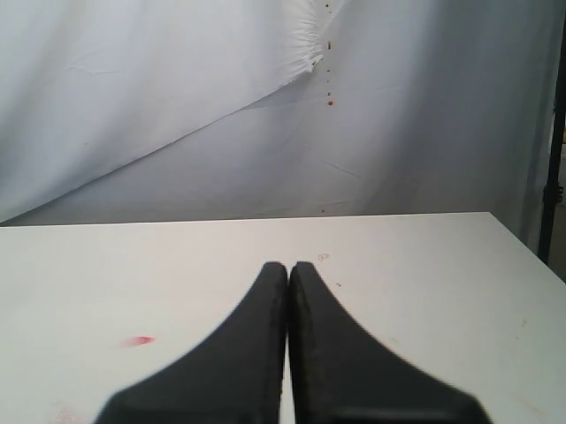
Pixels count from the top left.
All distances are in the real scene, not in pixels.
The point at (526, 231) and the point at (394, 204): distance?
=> 340 mm
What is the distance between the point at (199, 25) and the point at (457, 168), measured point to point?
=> 676 mm
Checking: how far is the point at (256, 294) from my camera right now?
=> 95 mm
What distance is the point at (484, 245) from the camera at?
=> 638 mm
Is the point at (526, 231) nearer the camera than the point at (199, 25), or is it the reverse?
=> the point at (199, 25)
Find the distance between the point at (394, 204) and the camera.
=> 1080 mm
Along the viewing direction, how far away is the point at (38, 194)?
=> 999 mm
